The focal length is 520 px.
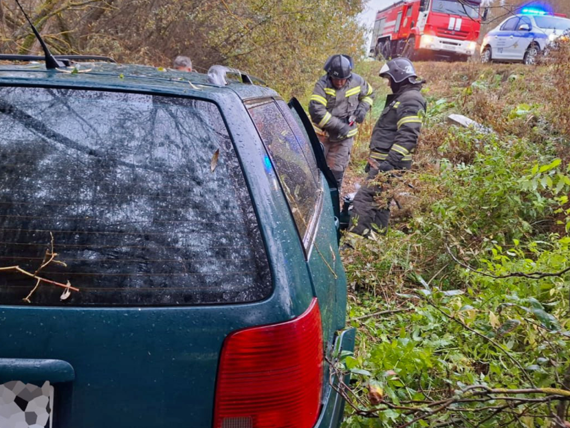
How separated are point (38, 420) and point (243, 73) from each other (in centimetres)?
173

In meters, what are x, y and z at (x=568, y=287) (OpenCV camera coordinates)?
(1.53, 0.40, 2.89)

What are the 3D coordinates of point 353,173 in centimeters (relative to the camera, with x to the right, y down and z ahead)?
(116, -68, 890)

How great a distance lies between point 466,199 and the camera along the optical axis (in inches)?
177

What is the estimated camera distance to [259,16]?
32.7ft

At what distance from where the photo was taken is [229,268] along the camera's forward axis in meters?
1.31

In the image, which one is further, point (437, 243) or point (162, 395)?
point (437, 243)

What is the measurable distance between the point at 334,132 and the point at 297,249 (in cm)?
516

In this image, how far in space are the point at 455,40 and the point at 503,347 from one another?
1768 centimetres

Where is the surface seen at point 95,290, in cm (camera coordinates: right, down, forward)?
(-46, 19, 125)

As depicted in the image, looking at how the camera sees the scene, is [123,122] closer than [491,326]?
Yes

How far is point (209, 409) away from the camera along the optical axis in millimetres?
1263

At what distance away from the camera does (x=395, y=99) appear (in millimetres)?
5714

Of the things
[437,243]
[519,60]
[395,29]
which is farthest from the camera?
[395,29]

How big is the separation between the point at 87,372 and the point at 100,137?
65 cm

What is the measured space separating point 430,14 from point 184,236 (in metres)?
18.5

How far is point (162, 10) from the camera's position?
381 inches

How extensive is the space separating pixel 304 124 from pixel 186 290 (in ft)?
7.78

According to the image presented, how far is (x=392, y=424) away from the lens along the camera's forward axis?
7.05 feet

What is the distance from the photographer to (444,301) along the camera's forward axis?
3300 millimetres

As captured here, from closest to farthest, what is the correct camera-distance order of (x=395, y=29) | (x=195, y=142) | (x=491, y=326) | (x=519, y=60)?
1. (x=195, y=142)
2. (x=491, y=326)
3. (x=519, y=60)
4. (x=395, y=29)

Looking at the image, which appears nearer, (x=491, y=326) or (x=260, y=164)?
(x=260, y=164)

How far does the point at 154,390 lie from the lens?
1240 mm
